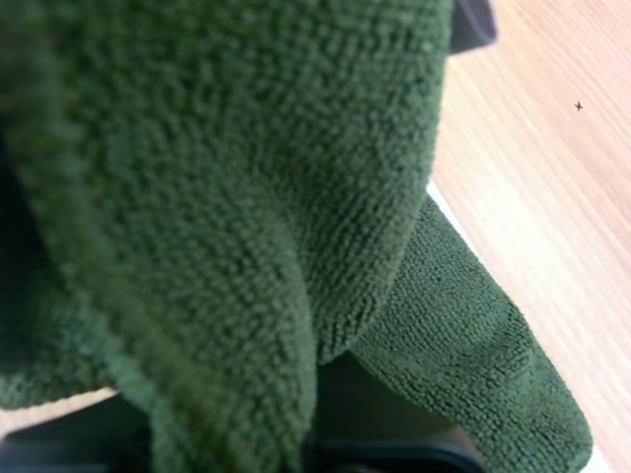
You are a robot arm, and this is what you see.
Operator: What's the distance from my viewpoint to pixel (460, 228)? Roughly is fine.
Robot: Looks like 17 cm.
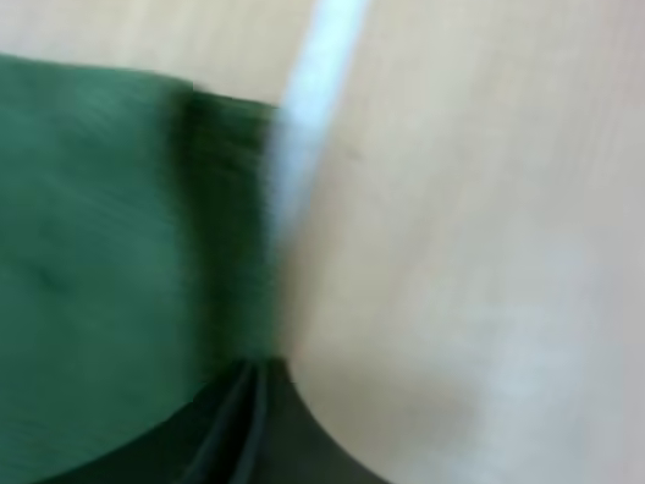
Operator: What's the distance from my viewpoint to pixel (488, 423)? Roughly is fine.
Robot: Looks like 14 cm.
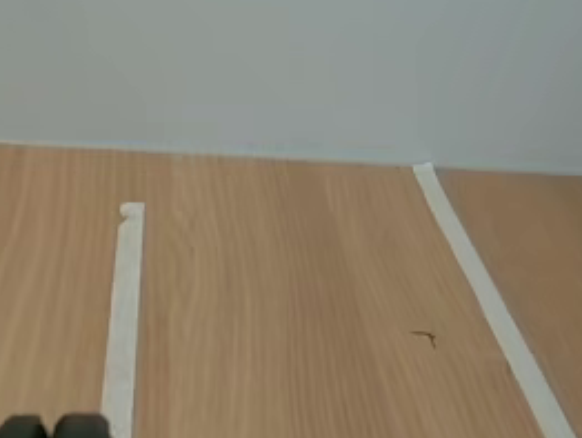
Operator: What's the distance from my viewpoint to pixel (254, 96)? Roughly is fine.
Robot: Looks like 48 cm.
